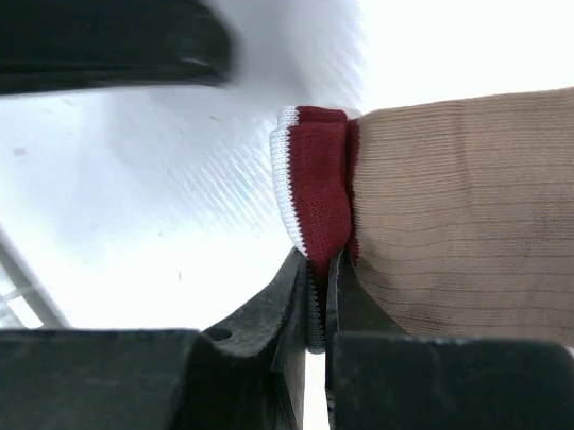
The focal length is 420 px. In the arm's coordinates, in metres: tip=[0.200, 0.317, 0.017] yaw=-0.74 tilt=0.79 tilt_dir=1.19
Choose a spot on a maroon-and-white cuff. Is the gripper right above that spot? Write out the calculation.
Maroon-and-white cuff: pixel (320, 172)
Going straight down, the gripper lands at: (330, 252)
Offset right in the picture ~ 0.003 m
Offset up in the picture ~ 0.031 m
Picture right, in the arm's axes = (cos(yaw), sin(yaw)) = (cos(-0.74), sin(-0.74)) = (0.738, -0.674)
Picture up, in the arm's axes = (-sin(yaw), cos(yaw)) = (0.674, 0.738)
Move = offset right * picture right + offset up * picture up = 0.003 * (0.738, -0.674) + 0.031 * (0.674, 0.738) = (0.023, 0.021) m
Goal = tip + move = (0.200, 0.317) + (0.023, 0.021) = (0.223, 0.338) m
Length of the move = sqrt(0.023**2 + 0.021**2) = 0.031 m
Lined up (within 0.02 m)? 0.031 >= 0.02, so no
